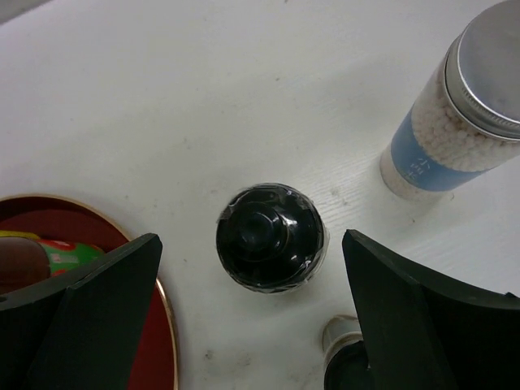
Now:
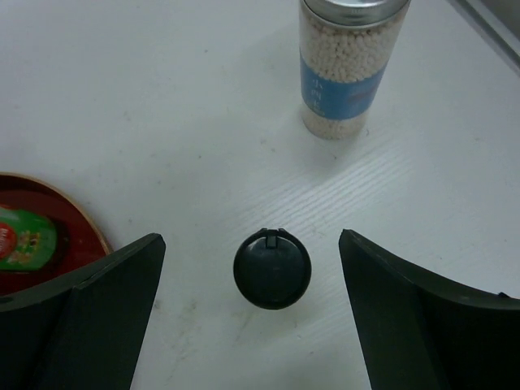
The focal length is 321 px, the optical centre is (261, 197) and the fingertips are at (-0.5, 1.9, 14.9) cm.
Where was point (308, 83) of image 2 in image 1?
[410, 154]
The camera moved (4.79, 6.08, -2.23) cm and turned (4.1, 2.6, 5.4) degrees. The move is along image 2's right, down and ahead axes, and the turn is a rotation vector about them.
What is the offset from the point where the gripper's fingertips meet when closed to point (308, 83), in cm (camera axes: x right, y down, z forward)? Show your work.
Same point in image 1: (410, 154)
Lens distortion: small
With the camera's turn undone = (410, 154) rotated by (-4.1, -2.6, -5.4) degrees = (388, 165)
Shift in y = 165 − 83 = 82 px
Pixels from centre = 165 − 197 = -32 px
Depth = (focal length × move down − pixels from centre × move ahead) / shift = (321 × 6.08 − (-32) × (-2.23)) / 82 = (1951.68 − 71.36) / 82 = 1880.32 / 82 = 22.9 cm
Right of the camera = (x − centre x) × depth / focal length = (308 − 261) × 22.9 / 321 = 3.4 cm
Down from the camera = (y − centre y) × depth / focal length = (83 − 197) × 22.9 / 321 = -8.1 cm
From the fingertips = (right, down, depth) − fingertips = (3.4, -8.1, 22.9) − (-0.5, 1.9, 14.9) = (3.9, -10.0, 8.0) cm
Is that point where the fingertips would close? no
